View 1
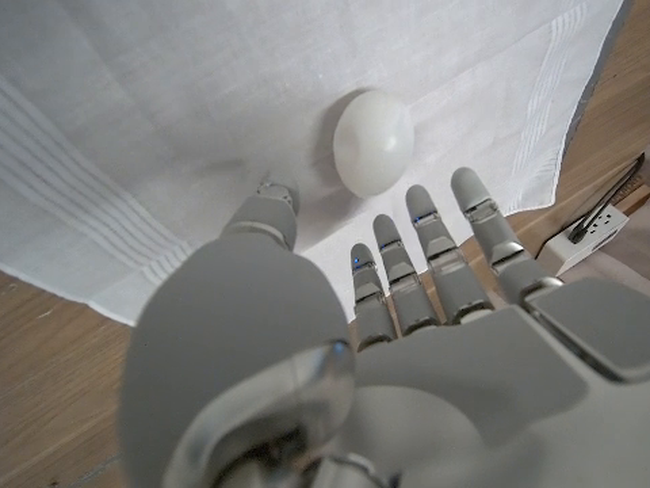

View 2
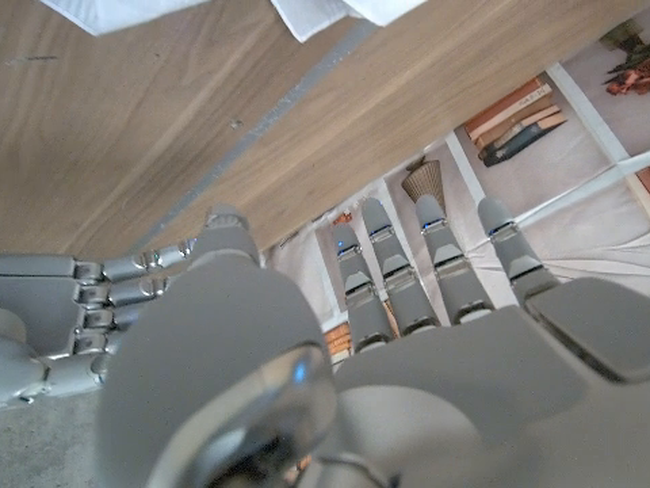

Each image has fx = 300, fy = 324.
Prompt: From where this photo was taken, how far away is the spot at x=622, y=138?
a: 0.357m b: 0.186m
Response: a

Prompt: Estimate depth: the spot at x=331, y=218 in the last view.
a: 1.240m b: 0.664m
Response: b

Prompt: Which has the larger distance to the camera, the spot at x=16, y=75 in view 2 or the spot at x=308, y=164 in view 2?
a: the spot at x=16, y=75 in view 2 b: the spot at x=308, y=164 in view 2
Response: b

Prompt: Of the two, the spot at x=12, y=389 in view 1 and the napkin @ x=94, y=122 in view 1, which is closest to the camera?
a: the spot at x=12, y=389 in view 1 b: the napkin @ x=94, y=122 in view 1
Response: b

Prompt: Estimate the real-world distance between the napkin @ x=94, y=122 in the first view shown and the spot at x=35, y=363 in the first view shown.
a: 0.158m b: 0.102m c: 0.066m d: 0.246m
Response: a

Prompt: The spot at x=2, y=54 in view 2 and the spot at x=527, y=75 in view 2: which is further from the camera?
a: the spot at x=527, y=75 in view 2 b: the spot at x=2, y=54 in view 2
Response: a

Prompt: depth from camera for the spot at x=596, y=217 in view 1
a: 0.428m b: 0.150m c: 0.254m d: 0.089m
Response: a

